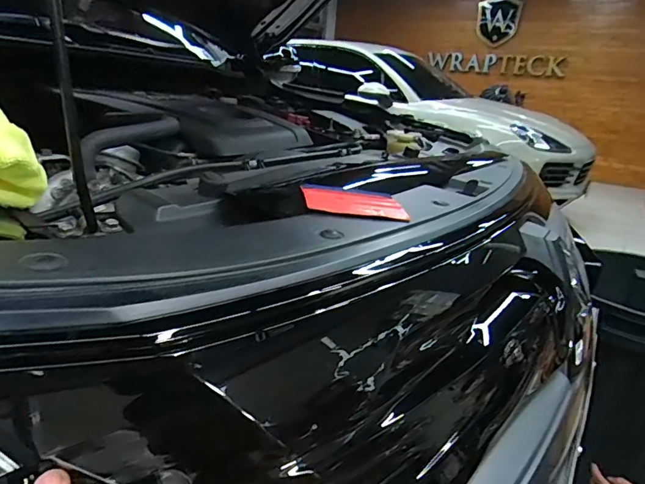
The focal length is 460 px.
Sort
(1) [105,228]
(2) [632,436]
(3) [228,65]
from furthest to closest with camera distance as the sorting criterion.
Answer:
(3) [228,65] → (2) [632,436] → (1) [105,228]

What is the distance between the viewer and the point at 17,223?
1.095 feet

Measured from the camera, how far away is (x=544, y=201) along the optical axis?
81.6cm

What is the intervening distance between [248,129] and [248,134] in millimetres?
40

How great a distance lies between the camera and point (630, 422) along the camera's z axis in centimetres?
121.7

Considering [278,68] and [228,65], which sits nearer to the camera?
[228,65]

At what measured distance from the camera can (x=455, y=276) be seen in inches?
40.93

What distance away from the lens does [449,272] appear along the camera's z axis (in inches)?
41.20

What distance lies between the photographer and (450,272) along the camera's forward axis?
104.6cm

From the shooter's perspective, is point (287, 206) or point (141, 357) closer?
point (141, 357)

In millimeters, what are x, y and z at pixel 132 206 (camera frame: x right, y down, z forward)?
(-174, -32, 418)

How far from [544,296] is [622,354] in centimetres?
78.3

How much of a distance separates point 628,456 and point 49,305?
1.552 meters

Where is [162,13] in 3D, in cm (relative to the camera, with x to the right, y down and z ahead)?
(-58.4, -83.6, 166.4)

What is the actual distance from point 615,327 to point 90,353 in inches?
45.34

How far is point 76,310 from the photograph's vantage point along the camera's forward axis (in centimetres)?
22.3

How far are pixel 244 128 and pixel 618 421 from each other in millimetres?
1240

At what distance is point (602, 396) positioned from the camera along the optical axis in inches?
48.28

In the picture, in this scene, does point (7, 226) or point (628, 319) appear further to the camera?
point (628, 319)

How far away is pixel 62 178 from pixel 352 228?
413 mm

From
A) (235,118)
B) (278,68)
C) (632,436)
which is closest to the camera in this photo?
(235,118)

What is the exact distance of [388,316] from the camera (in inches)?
36.48

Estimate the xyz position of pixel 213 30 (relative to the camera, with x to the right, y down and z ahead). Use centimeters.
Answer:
(-40.0, -77.4, 167.0)
